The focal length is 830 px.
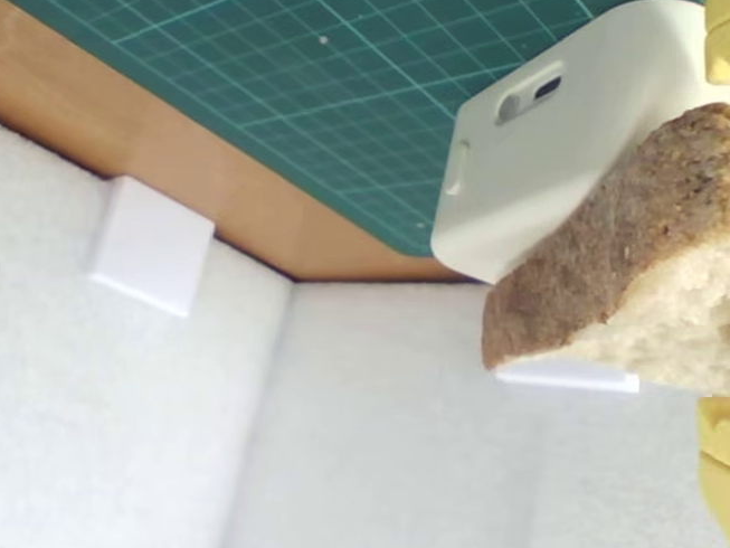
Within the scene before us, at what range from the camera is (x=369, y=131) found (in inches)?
14.01

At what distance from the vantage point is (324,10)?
11.04 inches

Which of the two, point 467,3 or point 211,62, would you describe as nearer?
point 467,3

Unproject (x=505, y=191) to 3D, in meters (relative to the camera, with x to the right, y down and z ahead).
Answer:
(0.045, -0.027, 0.272)

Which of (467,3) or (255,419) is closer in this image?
(467,3)

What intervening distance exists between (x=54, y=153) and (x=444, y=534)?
0.306 m

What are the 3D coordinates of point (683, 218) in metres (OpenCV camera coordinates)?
(0.066, -0.012, 0.183)

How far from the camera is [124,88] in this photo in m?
0.370

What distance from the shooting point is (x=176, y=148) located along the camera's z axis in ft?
1.387

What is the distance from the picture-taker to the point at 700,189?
181 mm

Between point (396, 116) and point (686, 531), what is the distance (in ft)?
0.744

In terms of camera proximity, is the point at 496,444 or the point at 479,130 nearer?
the point at 479,130

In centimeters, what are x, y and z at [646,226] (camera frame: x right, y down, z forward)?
(6.2, -1.1, 19.3)

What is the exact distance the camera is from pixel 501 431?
466mm

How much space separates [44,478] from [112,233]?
0.471 feet

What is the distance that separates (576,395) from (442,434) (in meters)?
0.080

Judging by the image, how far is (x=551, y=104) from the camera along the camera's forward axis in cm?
26.4

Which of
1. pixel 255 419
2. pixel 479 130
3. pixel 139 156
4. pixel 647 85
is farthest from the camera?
pixel 255 419

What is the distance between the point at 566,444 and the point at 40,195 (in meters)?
0.314

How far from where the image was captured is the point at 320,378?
0.552 meters

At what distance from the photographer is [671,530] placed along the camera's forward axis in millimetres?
398

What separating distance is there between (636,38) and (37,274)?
33.6 cm

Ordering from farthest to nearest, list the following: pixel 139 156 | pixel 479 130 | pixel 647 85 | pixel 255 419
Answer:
pixel 255 419 → pixel 139 156 → pixel 479 130 → pixel 647 85
